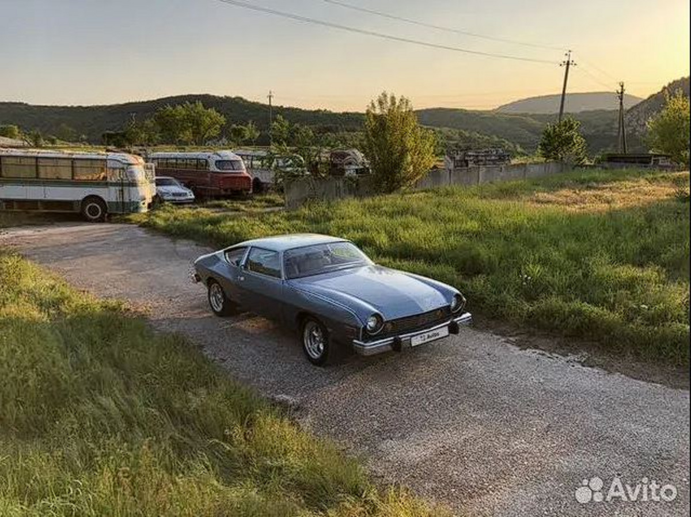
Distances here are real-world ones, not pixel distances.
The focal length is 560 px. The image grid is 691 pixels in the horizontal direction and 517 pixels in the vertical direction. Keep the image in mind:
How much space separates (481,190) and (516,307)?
13.9 metres

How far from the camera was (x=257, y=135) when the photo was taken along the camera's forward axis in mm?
73312

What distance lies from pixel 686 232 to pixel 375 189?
20481mm

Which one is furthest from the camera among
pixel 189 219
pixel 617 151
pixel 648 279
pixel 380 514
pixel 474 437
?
pixel 617 151

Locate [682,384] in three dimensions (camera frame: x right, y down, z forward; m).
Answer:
(2.84, 1.07, 4.69)

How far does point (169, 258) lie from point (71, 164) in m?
9.25

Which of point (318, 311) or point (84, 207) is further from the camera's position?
point (84, 207)

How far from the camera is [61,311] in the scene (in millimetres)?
8242

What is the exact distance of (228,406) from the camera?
4914 mm

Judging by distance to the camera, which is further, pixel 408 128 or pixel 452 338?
pixel 408 128

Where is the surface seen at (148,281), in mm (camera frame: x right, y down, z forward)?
(-3891, 449, 10977)

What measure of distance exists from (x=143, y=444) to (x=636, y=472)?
12.0 feet

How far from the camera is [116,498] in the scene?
333 centimetres

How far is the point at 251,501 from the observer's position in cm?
341

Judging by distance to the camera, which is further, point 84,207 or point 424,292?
point 84,207

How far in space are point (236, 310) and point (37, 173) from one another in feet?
49.3

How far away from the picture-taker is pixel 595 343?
6750 millimetres

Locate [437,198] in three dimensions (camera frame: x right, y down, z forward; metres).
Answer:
(2.93, -1.91, 17.62)

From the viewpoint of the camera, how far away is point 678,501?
363 cm

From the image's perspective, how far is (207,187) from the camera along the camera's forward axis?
2702cm

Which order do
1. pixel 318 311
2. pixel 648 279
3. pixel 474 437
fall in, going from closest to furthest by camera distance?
pixel 474 437 < pixel 318 311 < pixel 648 279

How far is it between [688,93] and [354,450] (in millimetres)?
4158

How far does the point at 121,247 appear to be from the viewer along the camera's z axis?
14844 mm
